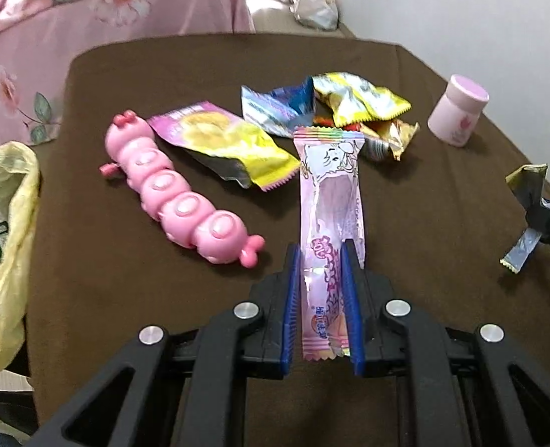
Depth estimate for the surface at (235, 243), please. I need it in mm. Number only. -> 171
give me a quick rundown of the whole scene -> A gripper with dark fingers is at a long pink wrapper over a dark brown table. A pink segmented toy like a caterpillar, several colourful wrappers and a small pink container are on the table. There's pink floral fabric behind it, a yellowish bag at the left edge and part of another dark device holding a wrapper at the right edge.
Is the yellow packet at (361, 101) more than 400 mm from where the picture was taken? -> no
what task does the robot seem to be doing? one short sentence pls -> It seems to be picking up wrappers from the table.
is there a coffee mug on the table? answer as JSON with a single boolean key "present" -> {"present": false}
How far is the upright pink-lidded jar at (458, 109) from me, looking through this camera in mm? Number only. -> 263
